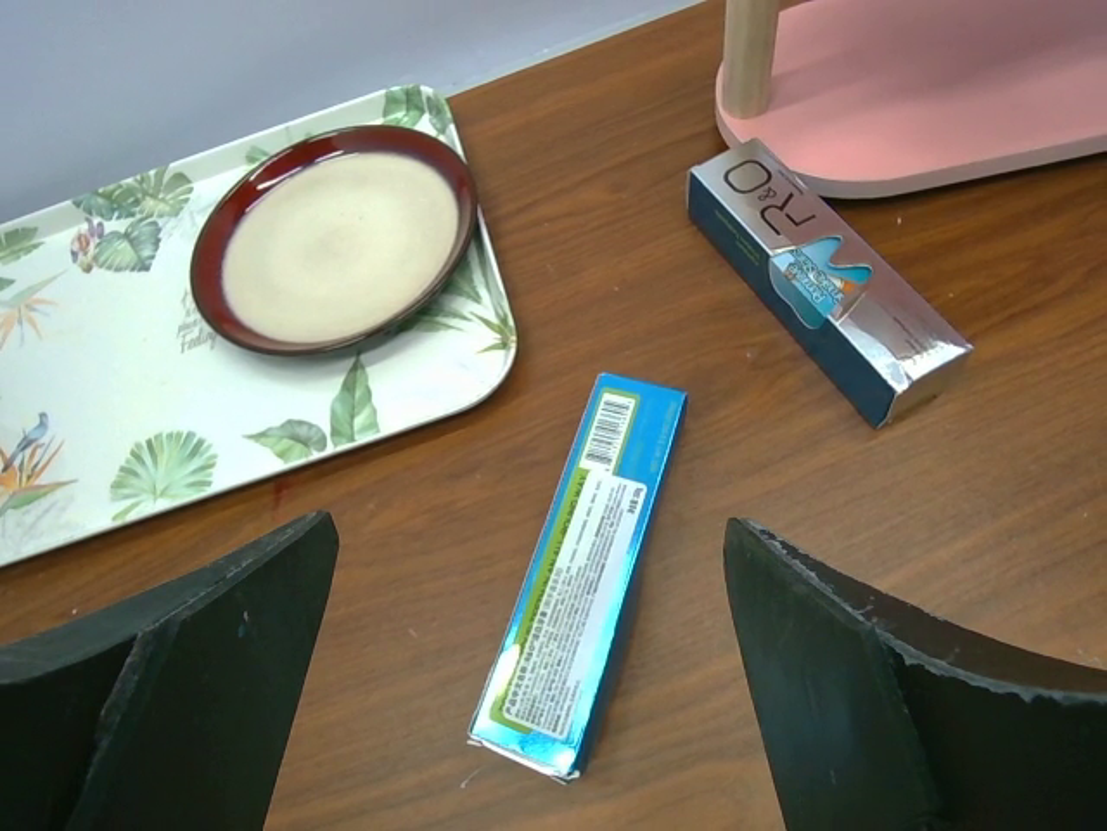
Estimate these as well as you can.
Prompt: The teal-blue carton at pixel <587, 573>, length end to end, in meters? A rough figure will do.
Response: 0.19 meters

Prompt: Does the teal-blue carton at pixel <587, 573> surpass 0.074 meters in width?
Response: Nope

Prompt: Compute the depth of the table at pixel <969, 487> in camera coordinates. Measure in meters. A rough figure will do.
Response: 0.34 meters

